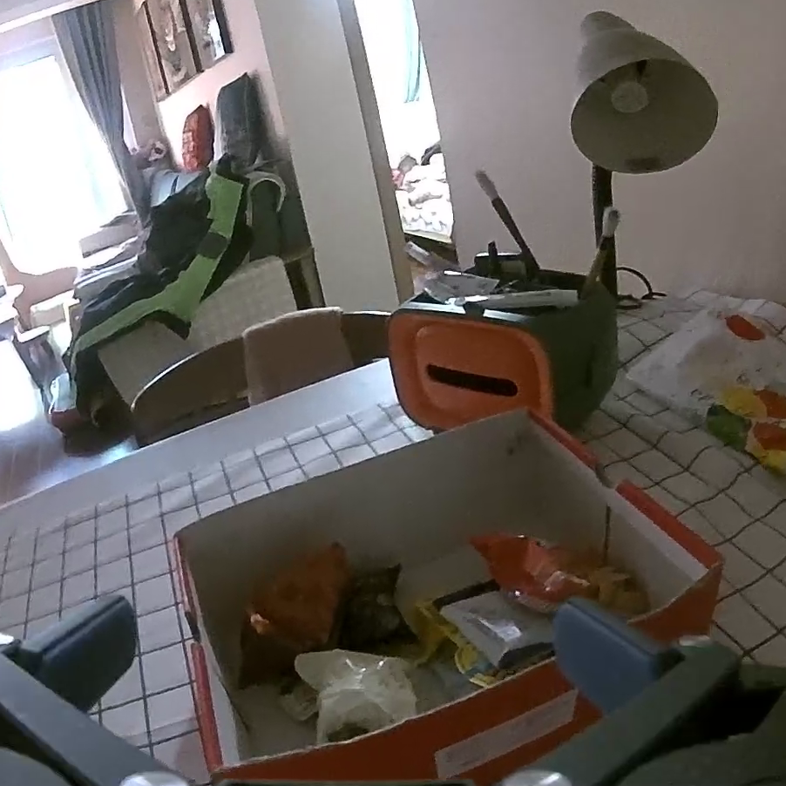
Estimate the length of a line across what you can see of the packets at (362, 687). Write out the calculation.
True size ≈ 5.8 cm
Opposite edges: (316, 698), (410, 677)
Size in the image = √((410 − 316)² + (698 − 677)²) = 96 px
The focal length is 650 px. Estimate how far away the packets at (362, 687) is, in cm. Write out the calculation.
Distance = focal length × true size / size in the image = 650 × 5.8 / 96 = 39.3 cm
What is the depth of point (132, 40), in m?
3.83
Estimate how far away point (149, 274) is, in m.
2.07
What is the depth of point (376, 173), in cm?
225.7
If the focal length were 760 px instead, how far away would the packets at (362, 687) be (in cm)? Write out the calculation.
Distance = focal length × true size / size in the image = 760 × 5.8 / 96 = 45.9 cm
